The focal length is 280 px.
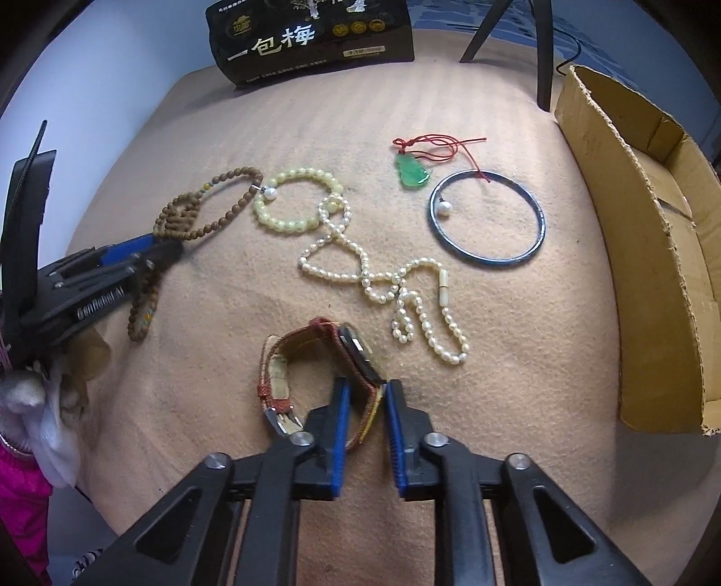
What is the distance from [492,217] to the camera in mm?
140

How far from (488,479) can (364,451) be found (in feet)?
0.225

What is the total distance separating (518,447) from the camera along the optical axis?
105 mm

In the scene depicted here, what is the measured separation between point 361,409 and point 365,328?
39 millimetres

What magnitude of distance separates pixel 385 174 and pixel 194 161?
0.683ft

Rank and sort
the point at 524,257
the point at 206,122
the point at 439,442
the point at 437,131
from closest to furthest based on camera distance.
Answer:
the point at 439,442 → the point at 524,257 → the point at 437,131 → the point at 206,122

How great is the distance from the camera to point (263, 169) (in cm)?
18.6

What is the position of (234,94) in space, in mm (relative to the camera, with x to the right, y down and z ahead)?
(-173, -293, 256)

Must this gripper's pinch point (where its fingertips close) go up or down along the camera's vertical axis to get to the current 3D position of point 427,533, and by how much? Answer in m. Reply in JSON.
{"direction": "down", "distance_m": 0.071}

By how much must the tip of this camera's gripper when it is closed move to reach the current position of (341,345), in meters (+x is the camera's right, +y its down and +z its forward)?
(-0.010, -0.023, -0.011)

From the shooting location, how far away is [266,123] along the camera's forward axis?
21.0 cm

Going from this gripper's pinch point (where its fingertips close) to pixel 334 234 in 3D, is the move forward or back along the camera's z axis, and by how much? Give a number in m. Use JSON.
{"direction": "forward", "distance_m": 0.022}

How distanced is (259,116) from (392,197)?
194 millimetres

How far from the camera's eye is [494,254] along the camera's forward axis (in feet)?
0.439

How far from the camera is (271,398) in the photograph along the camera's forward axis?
123 mm

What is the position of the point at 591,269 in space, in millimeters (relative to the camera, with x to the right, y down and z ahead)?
(134, -26, 120)

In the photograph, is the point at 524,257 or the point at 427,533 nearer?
the point at 427,533

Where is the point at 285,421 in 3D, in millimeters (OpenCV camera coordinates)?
(-37, 52, 122)

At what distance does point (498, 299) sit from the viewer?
12.7cm

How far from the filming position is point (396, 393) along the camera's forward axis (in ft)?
0.355

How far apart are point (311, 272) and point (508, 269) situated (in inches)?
4.17

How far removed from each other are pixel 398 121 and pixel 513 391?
0.663 ft

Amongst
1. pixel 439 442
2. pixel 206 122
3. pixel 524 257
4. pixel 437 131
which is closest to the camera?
pixel 439 442

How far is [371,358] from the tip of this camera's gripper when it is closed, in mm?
17

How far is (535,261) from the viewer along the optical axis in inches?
5.05

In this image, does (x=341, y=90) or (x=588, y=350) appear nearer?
(x=588, y=350)

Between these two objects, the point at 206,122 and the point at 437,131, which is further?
the point at 206,122
